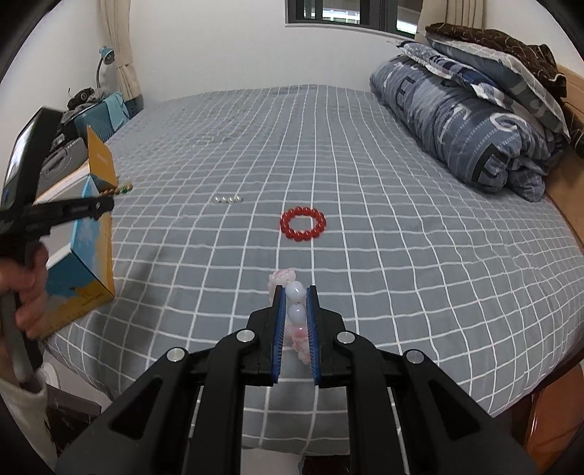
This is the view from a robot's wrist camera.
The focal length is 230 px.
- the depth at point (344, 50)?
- 85.8 cm.
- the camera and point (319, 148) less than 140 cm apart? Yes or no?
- Yes.
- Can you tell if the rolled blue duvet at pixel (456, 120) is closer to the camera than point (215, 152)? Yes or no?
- Yes.
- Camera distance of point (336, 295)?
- 27.6 cm.
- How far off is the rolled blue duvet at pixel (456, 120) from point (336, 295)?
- 55.5 cm.
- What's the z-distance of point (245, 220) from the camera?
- 37.1 cm.
